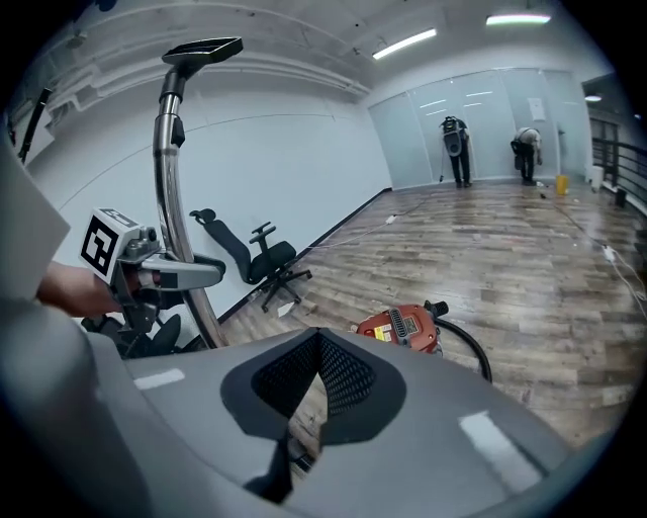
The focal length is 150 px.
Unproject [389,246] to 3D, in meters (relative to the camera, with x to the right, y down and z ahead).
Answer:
(0.771, -0.091, 1.645)

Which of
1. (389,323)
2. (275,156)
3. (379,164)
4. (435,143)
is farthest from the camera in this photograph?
(379,164)

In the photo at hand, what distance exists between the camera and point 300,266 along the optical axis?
6.849 feet

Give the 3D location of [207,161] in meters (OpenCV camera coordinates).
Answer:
(-1.262, -1.033, 1.311)

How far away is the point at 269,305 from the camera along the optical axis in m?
1.567

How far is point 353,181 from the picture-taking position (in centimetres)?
305.3

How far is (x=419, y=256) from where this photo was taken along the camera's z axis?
130.6 centimetres

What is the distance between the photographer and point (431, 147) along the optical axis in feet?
8.738

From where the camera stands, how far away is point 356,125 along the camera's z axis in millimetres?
3023

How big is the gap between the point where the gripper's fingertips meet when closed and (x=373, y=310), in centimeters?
106.5

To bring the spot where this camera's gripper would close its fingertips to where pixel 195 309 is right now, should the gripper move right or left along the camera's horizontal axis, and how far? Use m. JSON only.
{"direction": "left", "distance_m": 0.177}

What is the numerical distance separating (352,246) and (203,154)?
212.3cm

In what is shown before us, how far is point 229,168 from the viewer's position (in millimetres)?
1495

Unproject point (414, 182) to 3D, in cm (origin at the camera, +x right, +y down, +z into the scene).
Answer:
(244.8, -188.0, 343.5)

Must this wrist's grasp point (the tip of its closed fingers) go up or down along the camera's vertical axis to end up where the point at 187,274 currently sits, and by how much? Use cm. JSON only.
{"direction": "up", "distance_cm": 2.8}

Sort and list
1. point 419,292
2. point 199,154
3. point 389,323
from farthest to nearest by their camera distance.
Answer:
point 199,154 → point 419,292 → point 389,323

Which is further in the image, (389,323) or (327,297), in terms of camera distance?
(327,297)

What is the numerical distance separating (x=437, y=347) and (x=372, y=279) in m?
0.949

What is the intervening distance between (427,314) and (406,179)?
4256 mm

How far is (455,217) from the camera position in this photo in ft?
5.125

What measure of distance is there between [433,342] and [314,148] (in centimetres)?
287.3

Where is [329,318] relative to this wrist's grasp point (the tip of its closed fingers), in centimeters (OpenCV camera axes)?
(6.6, 44.3, 102.9)

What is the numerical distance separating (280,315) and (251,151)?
1.967 m

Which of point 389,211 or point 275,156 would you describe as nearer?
point 275,156

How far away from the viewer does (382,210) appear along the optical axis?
2744mm

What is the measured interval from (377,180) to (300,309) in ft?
12.556
